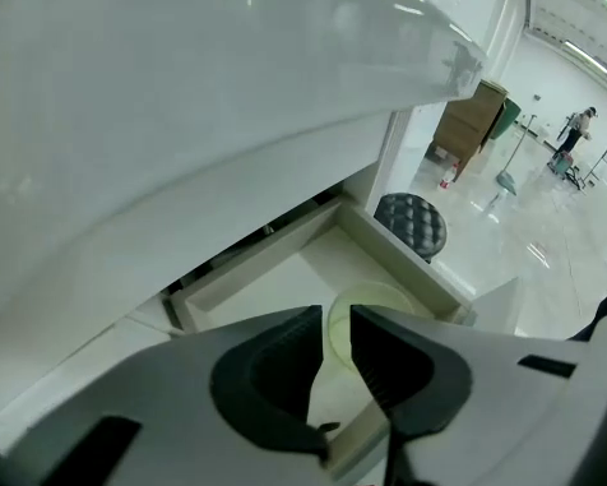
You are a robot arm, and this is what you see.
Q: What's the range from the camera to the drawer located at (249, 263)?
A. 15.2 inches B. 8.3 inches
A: B
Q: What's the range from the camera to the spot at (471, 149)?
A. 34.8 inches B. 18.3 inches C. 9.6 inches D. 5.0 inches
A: A
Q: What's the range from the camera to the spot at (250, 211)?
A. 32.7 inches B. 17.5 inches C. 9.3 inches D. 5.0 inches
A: D
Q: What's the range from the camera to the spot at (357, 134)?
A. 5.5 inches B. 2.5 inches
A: A
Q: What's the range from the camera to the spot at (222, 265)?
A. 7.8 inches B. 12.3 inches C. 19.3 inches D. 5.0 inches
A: A
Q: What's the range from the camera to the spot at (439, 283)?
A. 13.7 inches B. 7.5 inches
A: B
